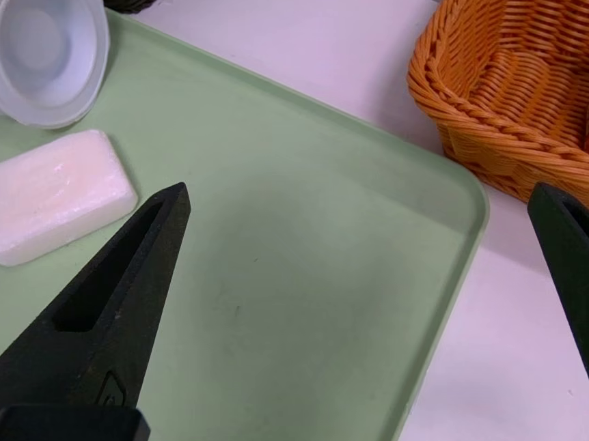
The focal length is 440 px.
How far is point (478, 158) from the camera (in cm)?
28.1
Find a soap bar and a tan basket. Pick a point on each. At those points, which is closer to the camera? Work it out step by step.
Soap bar: pixel (56, 193), depth ≈ 25.8 cm
Tan basket: pixel (532, 31), depth ≈ 34.1 cm
Compare the depths: 25.8 < 34.1
Answer: soap bar
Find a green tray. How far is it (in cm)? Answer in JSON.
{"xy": [338, 222], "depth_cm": 28.8}
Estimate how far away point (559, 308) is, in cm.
27.4
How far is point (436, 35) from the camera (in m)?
0.249
